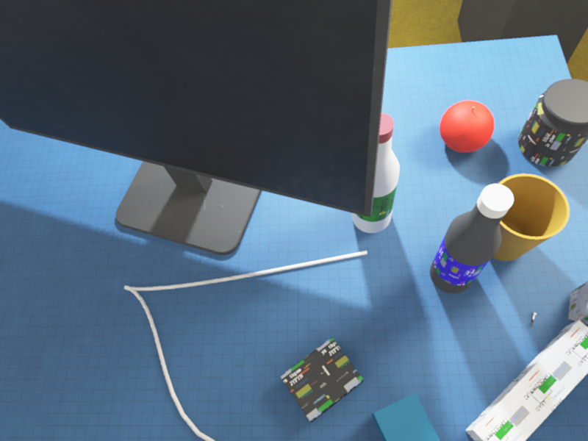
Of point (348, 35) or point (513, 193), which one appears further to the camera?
point (513, 193)

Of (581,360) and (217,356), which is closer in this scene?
(581,360)

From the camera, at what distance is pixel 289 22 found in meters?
0.36

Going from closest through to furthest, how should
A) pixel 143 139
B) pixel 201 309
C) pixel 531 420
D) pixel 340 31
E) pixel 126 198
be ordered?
pixel 340 31
pixel 531 420
pixel 143 139
pixel 201 309
pixel 126 198

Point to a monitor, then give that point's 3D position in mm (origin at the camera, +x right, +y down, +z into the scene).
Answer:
(206, 101), at (-94, -127, 492)

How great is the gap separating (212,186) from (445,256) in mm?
388

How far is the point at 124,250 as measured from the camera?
0.74 meters

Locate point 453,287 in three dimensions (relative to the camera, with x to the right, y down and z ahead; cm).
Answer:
(21.7, 9.2, 62.6)

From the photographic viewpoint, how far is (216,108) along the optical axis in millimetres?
497

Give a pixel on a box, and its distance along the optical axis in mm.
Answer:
(322, 379), 591 mm

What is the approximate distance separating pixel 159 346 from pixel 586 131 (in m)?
0.67

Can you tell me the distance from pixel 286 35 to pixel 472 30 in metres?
1.63

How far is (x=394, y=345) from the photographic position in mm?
627

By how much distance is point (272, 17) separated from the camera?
1.170 feet

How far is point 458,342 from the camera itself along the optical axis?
2.033ft

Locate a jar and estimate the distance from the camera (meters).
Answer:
(556, 124), 0.638 meters

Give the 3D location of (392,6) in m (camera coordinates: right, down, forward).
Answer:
(0.436, -0.944, 2.026)

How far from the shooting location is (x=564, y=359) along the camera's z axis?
559 millimetres

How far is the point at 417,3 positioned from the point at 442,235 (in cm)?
168.0

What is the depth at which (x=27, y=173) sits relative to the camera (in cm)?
82.4
